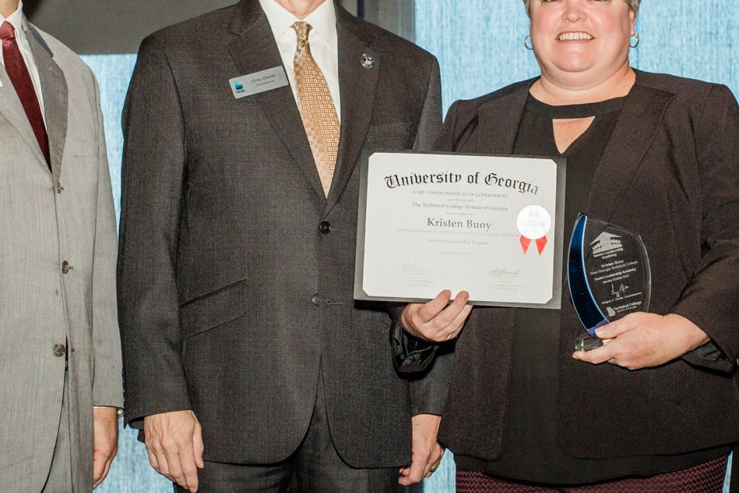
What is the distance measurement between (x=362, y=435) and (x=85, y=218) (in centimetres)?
72

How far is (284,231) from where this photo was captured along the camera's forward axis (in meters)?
2.20

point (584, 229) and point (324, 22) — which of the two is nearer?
point (584, 229)

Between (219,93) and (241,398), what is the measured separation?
61 cm

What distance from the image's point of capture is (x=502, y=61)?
3.17m

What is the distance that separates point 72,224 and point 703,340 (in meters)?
1.25

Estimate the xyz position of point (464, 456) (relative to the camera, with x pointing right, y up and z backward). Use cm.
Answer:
(18, -40, -213)

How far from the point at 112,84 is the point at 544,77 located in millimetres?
1539

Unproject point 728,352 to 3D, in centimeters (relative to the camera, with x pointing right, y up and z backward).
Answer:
(65, -19, -198)

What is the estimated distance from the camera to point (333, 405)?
7.17 ft

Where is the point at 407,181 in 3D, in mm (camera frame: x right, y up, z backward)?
(69, 119, -1991)

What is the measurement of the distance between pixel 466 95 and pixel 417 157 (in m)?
1.25

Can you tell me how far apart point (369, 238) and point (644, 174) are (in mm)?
534

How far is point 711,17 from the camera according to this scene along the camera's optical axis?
3.16 metres

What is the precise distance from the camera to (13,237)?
213cm

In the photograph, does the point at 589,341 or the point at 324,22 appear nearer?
the point at 589,341

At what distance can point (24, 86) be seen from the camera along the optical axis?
2.25 metres

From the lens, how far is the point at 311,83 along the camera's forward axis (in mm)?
2288

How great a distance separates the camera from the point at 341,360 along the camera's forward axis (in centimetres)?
220

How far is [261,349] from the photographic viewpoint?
2184 mm
